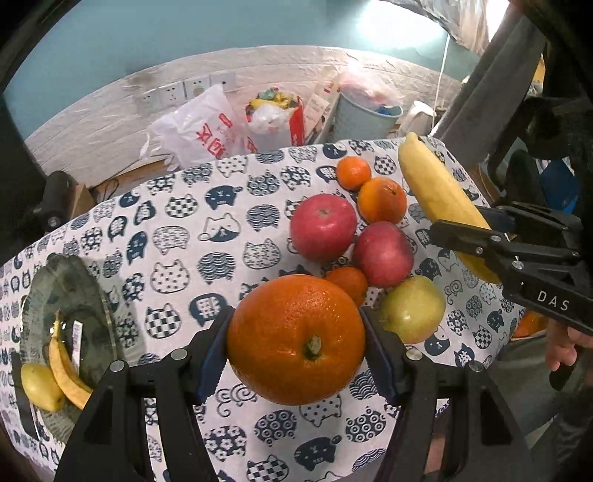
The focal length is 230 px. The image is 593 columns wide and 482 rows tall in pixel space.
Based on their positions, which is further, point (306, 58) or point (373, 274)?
point (306, 58)

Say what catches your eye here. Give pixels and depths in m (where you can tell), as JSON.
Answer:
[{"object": "red bag", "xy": [276, 119], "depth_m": 0.530}, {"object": "banana", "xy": [67, 367]}, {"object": "cat-print cloth", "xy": [185, 230], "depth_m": 0.236}, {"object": "green apple", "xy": [413, 310], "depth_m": 0.184}, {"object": "pale blue bin", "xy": [365, 117], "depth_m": 0.617}, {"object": "glass plate", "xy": [70, 282]}]

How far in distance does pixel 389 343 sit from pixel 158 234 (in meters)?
0.242

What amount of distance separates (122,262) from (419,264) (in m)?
0.376

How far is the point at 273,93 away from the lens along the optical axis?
0.594 m

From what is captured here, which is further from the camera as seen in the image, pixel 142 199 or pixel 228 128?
pixel 228 128

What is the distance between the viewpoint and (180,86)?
50.5 cm

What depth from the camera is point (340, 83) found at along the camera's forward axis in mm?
603

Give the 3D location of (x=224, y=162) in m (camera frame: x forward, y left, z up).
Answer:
(0.275, 0.093, 0.115)

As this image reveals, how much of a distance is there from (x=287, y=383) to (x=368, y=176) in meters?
0.273

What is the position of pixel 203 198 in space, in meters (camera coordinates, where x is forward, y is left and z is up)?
(0.259, 0.112, 0.063)

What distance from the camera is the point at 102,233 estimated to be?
221mm

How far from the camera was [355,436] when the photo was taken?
0.161m

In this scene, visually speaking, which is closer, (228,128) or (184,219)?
(184,219)

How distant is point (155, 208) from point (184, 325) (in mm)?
144

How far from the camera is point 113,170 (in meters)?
0.634

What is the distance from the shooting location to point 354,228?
0.228 m

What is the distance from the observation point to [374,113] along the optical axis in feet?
1.930
